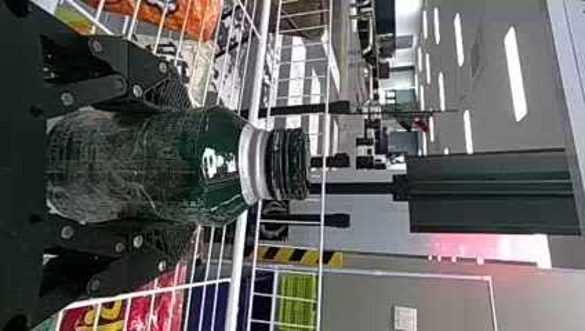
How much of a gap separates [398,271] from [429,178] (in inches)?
33.46

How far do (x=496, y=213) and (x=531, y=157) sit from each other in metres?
0.251

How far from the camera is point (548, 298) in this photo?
61.72 inches

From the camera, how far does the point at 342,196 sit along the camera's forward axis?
2.046 m

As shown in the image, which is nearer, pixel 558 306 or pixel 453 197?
pixel 453 197

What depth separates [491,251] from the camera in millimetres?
1755

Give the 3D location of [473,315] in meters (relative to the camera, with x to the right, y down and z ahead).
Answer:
(0.973, 0.831, 1.632)

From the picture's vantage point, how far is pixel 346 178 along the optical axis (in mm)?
2046

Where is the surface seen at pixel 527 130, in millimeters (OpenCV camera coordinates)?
(2711, -398, 3487)

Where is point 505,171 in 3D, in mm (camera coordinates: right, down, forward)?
(801, 29, 1141)

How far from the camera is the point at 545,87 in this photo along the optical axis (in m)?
3.190

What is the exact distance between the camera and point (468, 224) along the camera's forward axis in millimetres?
1205

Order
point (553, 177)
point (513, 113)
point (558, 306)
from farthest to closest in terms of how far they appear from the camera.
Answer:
point (513, 113)
point (558, 306)
point (553, 177)

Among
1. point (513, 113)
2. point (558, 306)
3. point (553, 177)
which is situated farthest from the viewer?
point (513, 113)

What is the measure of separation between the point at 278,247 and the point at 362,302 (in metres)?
0.635

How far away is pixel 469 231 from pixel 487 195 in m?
0.166

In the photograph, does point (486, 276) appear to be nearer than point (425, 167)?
No

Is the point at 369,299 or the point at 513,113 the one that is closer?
the point at 369,299

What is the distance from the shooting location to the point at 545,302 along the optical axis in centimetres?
156.4

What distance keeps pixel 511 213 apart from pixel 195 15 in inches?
50.62

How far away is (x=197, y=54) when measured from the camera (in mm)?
442

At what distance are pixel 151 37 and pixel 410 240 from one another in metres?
1.825

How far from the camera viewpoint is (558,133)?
2.909 meters
